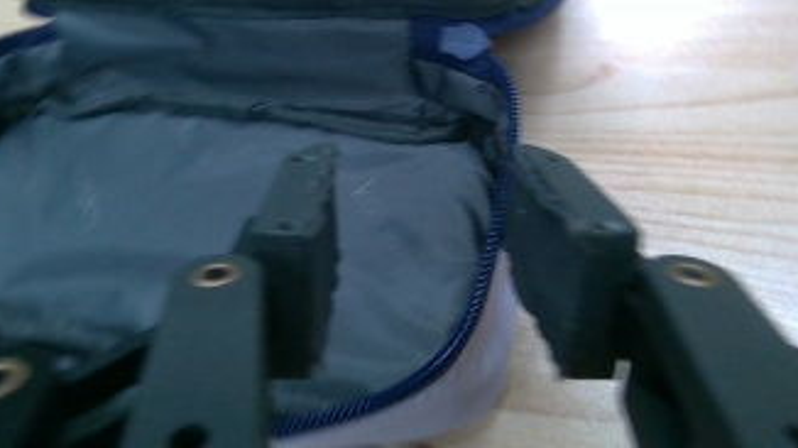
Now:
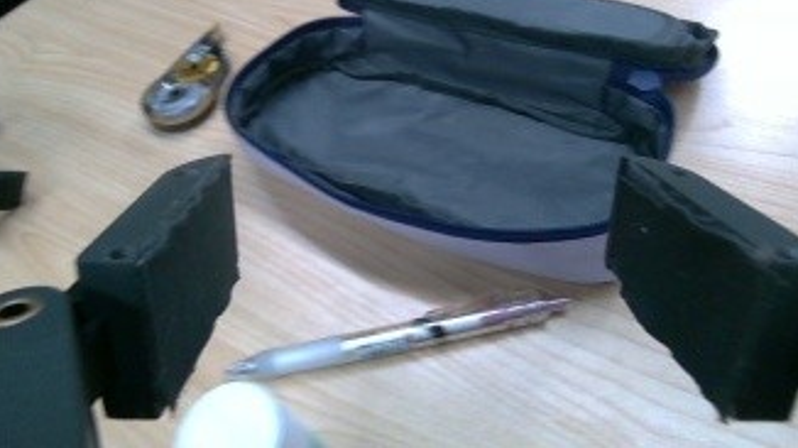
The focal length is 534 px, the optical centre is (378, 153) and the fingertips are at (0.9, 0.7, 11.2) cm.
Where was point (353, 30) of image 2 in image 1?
[48, 46]
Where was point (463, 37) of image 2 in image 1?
[194, 26]
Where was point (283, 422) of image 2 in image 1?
out of view
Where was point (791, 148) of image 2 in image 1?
[702, 89]
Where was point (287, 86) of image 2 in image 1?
out of view
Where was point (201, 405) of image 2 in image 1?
out of view
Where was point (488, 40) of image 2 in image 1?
[226, 23]
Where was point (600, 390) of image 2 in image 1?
out of view
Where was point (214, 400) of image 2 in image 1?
out of view
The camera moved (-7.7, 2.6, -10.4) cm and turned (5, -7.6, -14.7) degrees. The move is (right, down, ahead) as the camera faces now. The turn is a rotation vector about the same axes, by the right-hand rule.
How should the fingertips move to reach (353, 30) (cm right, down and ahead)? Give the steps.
In image 1: (48, 46)
Lens distortion: small
Without the rotation = (48, 46) rotated by (-5, 7.6, 14.7) degrees = (172, 34)
Parallax in x = 172 - 353 = -181 px
Pixels from centre = 172 - 378 = -206 px
Depth = (focal length × move right - pixels from centre × move ahead) / parallax = (534 × (-7.7) - (-206) × (-10.4)) / (-181) = (-4111.8 - 2142.4) / (-181) = -6254.2 / (-181) = 34.6 cm
Right of the camera = (x - centre x) × depth / focal length = (353 - 378) × 34.6 / 534 = -1.6 cm
Down from the camera = (y - centre y) × depth / focal length = (30 - 153) × 34.6 / 534 = -8.0 cm
Offset = (right, down, depth) - fingertips = (-1.6, -8.0, 34.6) - (0.9, 0.7, 11.2) = (-2.5, -8.7, 23.4) cm
Between the fingers? no
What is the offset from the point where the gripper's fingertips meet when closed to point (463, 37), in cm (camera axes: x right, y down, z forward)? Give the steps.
In image 1: (194, 26)
Lens distortion: small
Without the rotation = (194, 26) rotated by (-5, 7.6, 14.7) degrees = (302, 46)
Parallax in x = 302 - 463 = -161 px
Pixels from centre = 302 - 378 = -76 px
Depth = (focal length × move right - pixels from centre × move ahead) / parallax = (534 × (-7.7) - (-76) × (-10.4)) / (-161) = (-4111.8 - 790.4) / (-161) = -4902.2 / (-161) = 30.4 cm
Right of the camera = (x - centre x) × depth / focal length = (463 - 378) × 30.4 / 534 = 4.8 cm
Down from the camera = (y - centre y) × depth / focal length = (37 - 153) × 30.4 / 534 = -6.6 cm
Offset = (right, down, depth) - fingertips = (4.8, -6.6, 30.4) - (0.9, 0.7, 11.2) = (3.9, -7.3, 19.2) cm
Between the fingers? no
